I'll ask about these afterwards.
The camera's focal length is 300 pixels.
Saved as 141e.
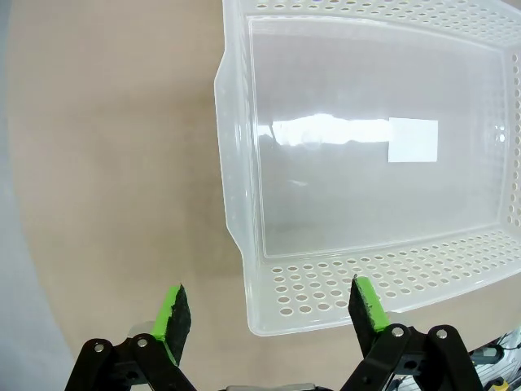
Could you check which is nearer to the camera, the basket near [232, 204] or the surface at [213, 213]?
the basket near [232, 204]
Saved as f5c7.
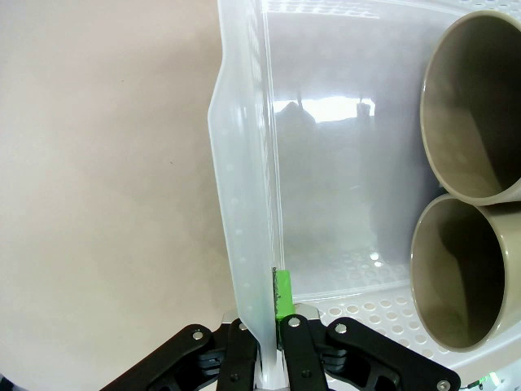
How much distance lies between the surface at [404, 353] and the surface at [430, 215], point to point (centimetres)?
11.6 cm
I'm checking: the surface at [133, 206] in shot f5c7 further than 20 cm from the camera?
nope
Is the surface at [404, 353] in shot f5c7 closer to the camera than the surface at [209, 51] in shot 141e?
yep
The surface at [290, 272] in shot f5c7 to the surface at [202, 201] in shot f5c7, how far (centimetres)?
7.7 cm
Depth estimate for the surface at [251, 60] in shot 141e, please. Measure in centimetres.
20.1 cm
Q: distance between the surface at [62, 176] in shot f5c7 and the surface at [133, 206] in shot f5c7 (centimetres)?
5.0 cm
